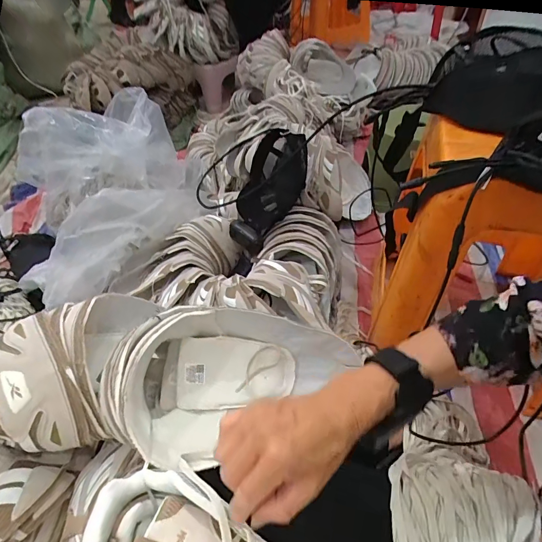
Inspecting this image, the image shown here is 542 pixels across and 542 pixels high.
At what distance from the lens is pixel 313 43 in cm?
101.4

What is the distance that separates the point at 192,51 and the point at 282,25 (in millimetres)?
753

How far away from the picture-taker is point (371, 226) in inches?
41.25

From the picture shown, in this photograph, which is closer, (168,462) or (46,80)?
(168,462)

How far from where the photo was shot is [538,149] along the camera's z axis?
15.78 inches

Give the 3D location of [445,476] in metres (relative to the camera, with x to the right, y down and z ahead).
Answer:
(0.172, 0.202, 0.363)

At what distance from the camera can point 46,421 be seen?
1.322 feet

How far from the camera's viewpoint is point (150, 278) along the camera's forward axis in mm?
790

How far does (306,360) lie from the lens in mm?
460

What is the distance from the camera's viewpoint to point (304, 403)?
30.3 centimetres

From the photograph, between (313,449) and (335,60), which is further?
(335,60)

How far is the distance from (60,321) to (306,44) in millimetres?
1005

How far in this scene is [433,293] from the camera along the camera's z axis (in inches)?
23.15

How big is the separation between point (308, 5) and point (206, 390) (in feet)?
5.89

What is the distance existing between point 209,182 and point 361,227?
0.47m

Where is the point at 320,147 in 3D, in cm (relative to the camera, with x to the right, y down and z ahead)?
(11.8, -29.5, 87.9)

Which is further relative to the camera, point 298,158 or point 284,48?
point 284,48

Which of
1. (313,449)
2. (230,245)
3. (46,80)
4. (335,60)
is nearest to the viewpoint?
(313,449)

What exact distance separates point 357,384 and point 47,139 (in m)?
0.96

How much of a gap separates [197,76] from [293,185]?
0.93m

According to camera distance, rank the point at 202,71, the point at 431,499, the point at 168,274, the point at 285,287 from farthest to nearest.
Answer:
1. the point at 202,71
2. the point at 168,274
3. the point at 285,287
4. the point at 431,499

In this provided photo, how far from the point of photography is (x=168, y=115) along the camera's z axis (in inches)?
53.99

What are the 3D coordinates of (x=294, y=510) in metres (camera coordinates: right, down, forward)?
(0.017, 0.176, 0.270)
